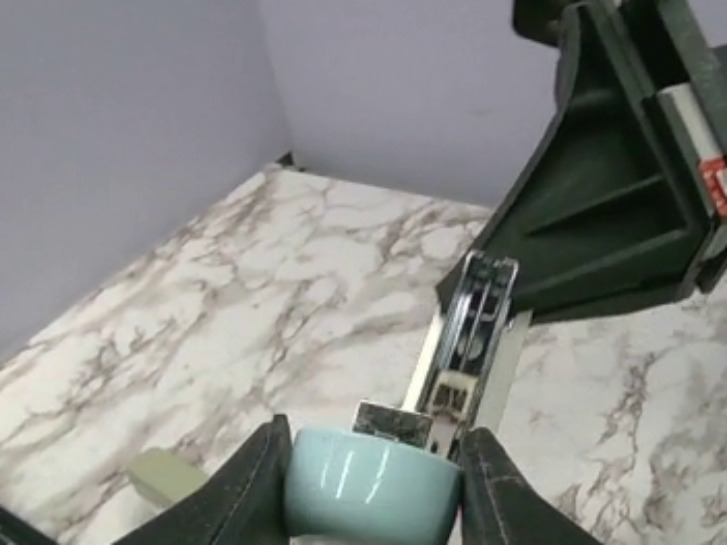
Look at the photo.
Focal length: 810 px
### How far is the thin bright metal rail at pixel [460, 328] from me, looking through this camera in centimetres?
24.0

### Compare the depth of the point at [139, 463] and the point at [27, 365]. Which is farther?
point at [27, 365]

### how far away is the point at [446, 150] from the camera in this shot
Give it in centimetres.
87.1

### Tell which is farther away: the point at [121, 334] or the point at [208, 170].
point at [208, 170]

### Quick one: depth of the point at [313, 59] in centimetres?
90.9

### how far away is the thin bright metal rail at pixel [460, 328] from the point at [313, 59]
Give it in centimetres.
71.8

### Compute the depth of the point at [25, 332] in camera coordinates. Give it in centimetres.
74.3

